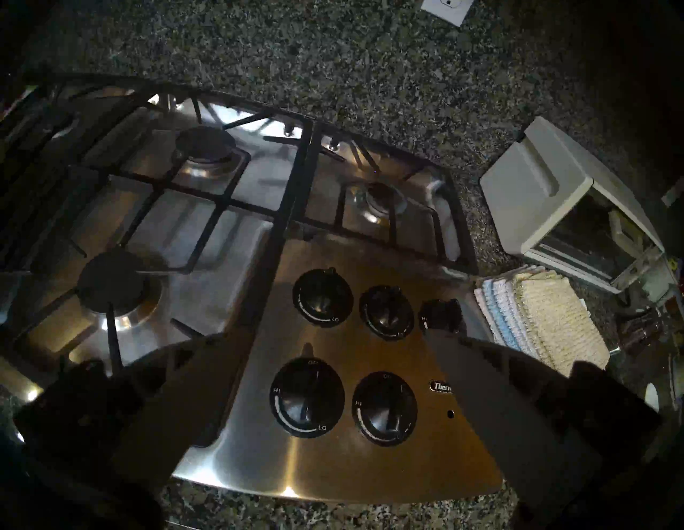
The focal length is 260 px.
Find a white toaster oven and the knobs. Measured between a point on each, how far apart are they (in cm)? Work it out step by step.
White toaster oven: pixel (567, 206), depth ~ 33.6 cm
Knobs: pixel (307, 400), depth ~ 22.0 cm
Gap in the image plane ~ 41.9 cm
Depth gap = 33.6 - 22.0 = 11.6 cm
Distance = sqrt(gap in the image plane**2 + depth gap**2) = sqrt(41.9**2 + 11.6**2) = 43.5 cm
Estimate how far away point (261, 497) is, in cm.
18.0
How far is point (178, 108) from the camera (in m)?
0.39
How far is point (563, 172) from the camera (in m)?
0.34
